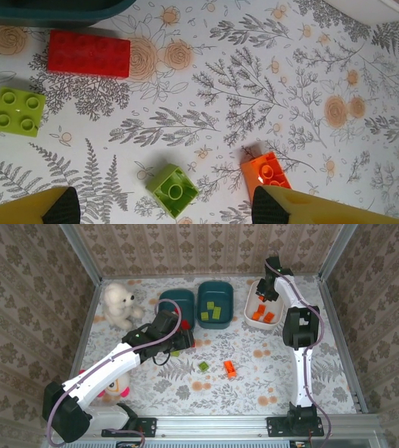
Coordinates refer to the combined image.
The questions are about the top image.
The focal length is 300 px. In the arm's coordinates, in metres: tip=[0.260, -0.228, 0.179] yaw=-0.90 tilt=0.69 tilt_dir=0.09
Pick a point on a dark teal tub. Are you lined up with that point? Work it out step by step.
Dark teal tub: pixel (29, 1)
Going straight down, the gripper lands at: (83, 154)
Offset right in the picture ≈ -0.044 m
Offset up in the picture ≈ 0.122 m
Picture right, in the arm's axes = (cos(yaw), sin(yaw)) = (cos(-0.90), sin(-0.90)) = (0.622, -0.783)
Picture up, in the arm's axes = (-sin(yaw), cos(yaw)) = (0.783, 0.622)
Move = offset right × picture right + offset up × picture up = -0.044 × (0.622, -0.783) + 0.122 × (0.783, 0.622) = (0.068, 0.110) m
Target = tip + move = (0.260, -0.228) + (0.068, 0.110) = (0.328, -0.118) m
Length of the move = √(0.068² + 0.110²) = 0.129 m
Lined up (within 0.02 m)? 0.129 ≥ 0.02, so no
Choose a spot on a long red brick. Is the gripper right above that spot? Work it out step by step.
Long red brick: pixel (88, 54)
Going straight down, the gripper lands at: (83, 154)
Offset right in the picture ≈ 0.000 m
Offset up in the picture ≈ 0.078 m
Picture right, in the arm's axes = (cos(yaw), sin(yaw)) = (cos(-0.90), sin(-0.90)) = (0.622, -0.783)
Picture up, in the arm's axes = (-sin(yaw), cos(yaw)) = (0.783, 0.622)
Move = offset right × picture right + offset up × picture up = 0.000 × (0.622, -0.783) + 0.078 × (0.783, 0.622) = (0.061, 0.049) m
Target = tip + move = (0.260, -0.228) + (0.061, 0.049) = (0.321, -0.179) m
Length of the move = √(0.061² + 0.049²) = 0.078 m
Lined up (within 0.02 m)? 0.078 ≥ 0.02, so no
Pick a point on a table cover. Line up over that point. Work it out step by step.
Table cover: pixel (234, 84)
Going straight down, the gripper lands at: (83, 154)
Offset right in the picture ≈ 0.153 m
Offset up in the picture ≈ 0.062 m
Picture right, in the arm's axes = (cos(yaw), sin(yaw)) = (cos(-0.90), sin(-0.90)) = (0.622, -0.783)
Picture up, in the arm's axes = (-sin(yaw), cos(yaw)) = (0.783, 0.622)
Move = offset right × picture right + offset up × picture up = 0.153 × (0.622, -0.783) + 0.062 × (0.783, 0.622) = (0.144, -0.081) m
Target = tip + move = (0.260, -0.228) + (0.144, -0.081) = (0.404, -0.309) m
Length of the move = √(0.144² + (-0.081)²) = 0.165 m
Lined up before moving (within 0.02 m)? 0.165 ≥ 0.02, so no
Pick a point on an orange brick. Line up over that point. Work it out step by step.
Orange brick: pixel (265, 173)
Going straight down, the gripper lands at: (83, 154)
Offset right in the picture ≈ 0.174 m
Offset up in the picture ≈ -0.028 m
Picture right, in the arm's axes = (cos(yaw), sin(yaw)) = (cos(-0.90), sin(-0.90)) = (0.622, -0.783)
Picture up, in the arm's axes = (-sin(yaw), cos(yaw)) = (0.783, 0.622)
Move = offset right × picture right + offset up × picture up = 0.174 × (0.622, -0.783) + (-0.028) × (0.783, 0.622) = (0.086, -0.154) m
Target = tip + move = (0.260, -0.228) + (0.086, -0.154) = (0.346, -0.382) m
Length of the move = √(0.086² + (-0.154)²) = 0.176 m
Lined up before moving (within 0.02 m)? 0.176 ≥ 0.02, so no
